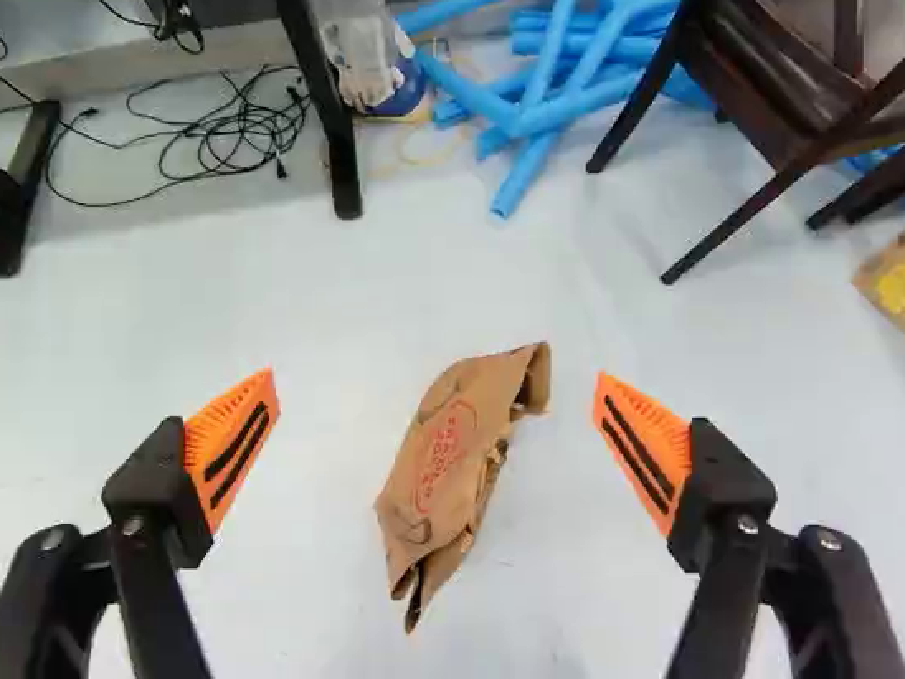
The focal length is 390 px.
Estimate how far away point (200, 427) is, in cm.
13.7
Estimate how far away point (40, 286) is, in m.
0.963
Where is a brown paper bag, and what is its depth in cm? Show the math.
Pixel: (430, 506)
Edge pixels: (390, 579), (510, 352)
Span in pixels = √((510 - 390)² + (579 - 352)²) = 257 px
True span ≈ 33.7 cm
Depth = focal length · true span / span in pixels = 390 · 33.7 / 257 = 51.1 cm
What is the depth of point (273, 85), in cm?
120.6
